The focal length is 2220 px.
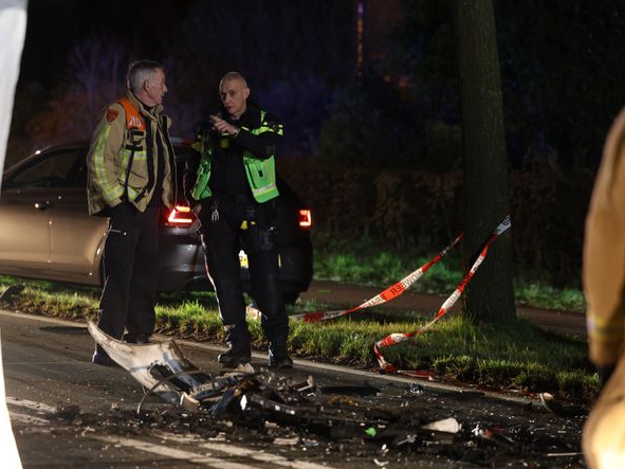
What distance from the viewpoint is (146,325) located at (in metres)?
16.0

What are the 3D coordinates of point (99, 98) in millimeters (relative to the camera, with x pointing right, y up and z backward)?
(-5854, 3728, -61129)

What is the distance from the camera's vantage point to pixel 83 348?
1632 cm

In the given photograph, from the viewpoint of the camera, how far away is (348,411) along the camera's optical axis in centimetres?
1228

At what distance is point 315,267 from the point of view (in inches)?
1110

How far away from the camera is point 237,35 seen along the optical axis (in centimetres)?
7976

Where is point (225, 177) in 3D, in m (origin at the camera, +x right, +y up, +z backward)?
(-0.58, 0.38, -14.95)

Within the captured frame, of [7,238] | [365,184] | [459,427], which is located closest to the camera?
[459,427]

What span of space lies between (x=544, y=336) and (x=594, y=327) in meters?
11.5

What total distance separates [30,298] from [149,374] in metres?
7.47

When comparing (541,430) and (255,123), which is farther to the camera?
(255,123)

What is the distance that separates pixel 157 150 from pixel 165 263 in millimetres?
3251

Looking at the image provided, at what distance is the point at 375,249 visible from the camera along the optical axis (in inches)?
1194

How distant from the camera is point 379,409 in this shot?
41.3 ft

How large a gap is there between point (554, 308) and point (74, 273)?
538 centimetres

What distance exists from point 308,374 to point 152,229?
5.19ft

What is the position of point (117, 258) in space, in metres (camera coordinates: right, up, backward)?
(-1.34, -0.17, -15.27)

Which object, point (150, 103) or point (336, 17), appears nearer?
point (150, 103)

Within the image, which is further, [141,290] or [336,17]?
[336,17]

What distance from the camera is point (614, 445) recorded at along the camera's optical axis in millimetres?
6054

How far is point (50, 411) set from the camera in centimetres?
1224

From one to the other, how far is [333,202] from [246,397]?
67.8 feet

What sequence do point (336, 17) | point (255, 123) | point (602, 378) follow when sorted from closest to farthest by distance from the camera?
point (602, 378)
point (255, 123)
point (336, 17)
